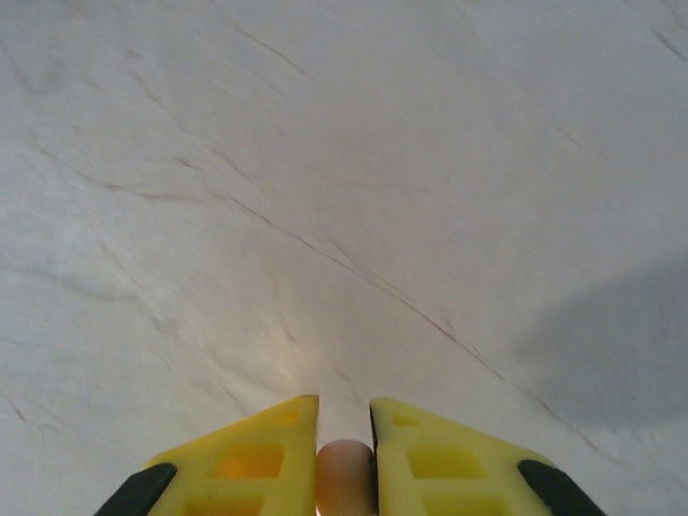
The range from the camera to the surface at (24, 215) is 10.1 cm.
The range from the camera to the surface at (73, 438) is 11.3 cm.
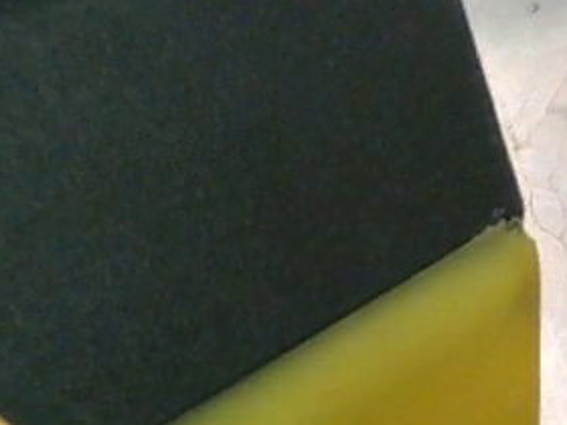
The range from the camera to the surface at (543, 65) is 28.6 cm.
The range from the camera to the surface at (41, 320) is 4.6 cm.
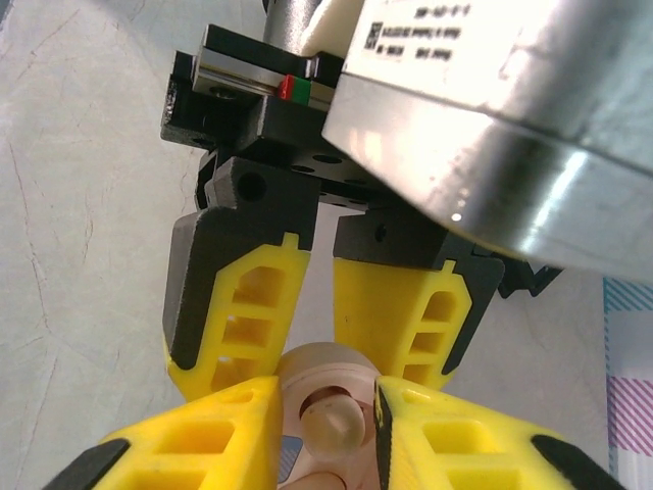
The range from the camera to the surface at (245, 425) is 6.8 cm.
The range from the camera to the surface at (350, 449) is 9.8 cm.
